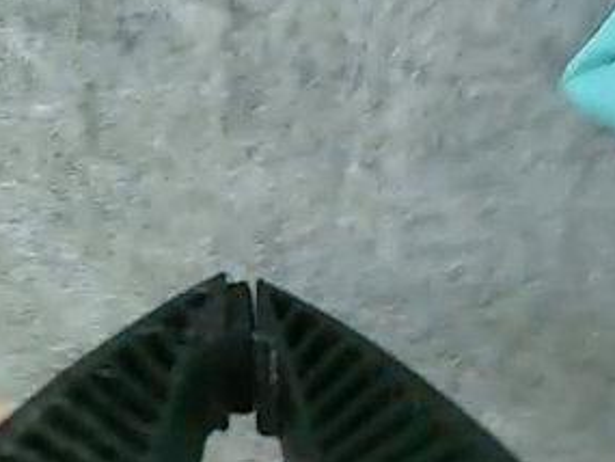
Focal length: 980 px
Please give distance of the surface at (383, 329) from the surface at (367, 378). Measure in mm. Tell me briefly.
Somewhere around 136mm.

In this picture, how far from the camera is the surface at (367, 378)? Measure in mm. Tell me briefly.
It's about 115mm away.

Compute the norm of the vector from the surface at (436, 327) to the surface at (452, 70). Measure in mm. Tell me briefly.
68mm

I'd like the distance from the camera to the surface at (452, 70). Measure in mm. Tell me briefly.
Around 217mm.

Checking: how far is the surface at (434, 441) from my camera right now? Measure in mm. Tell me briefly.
Close to 104mm.

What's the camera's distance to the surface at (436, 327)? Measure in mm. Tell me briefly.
The camera is 249mm from the surface at (436, 327).

